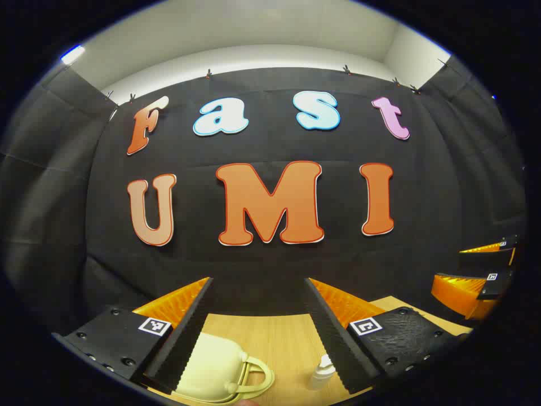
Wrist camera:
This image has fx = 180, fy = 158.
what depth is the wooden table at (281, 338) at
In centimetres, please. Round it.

I'd estimate 48 centimetres.

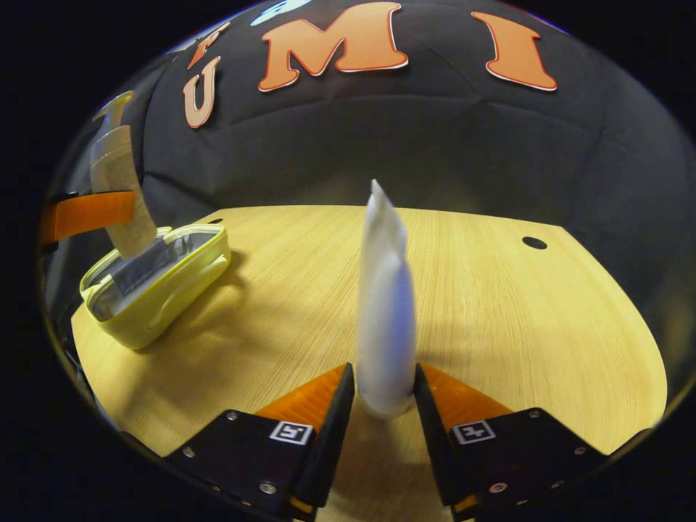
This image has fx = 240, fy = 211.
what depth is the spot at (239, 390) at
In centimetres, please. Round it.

I'd estimate 17 centimetres.

